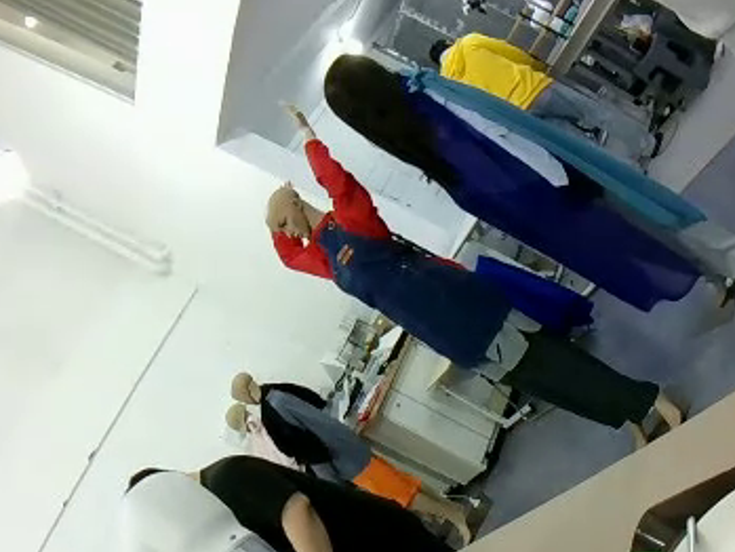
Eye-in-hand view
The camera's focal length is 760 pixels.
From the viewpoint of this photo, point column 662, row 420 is 256 cm away.
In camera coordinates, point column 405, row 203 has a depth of 466 cm.
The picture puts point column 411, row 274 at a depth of 265 cm.
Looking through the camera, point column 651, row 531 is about 63 cm away.
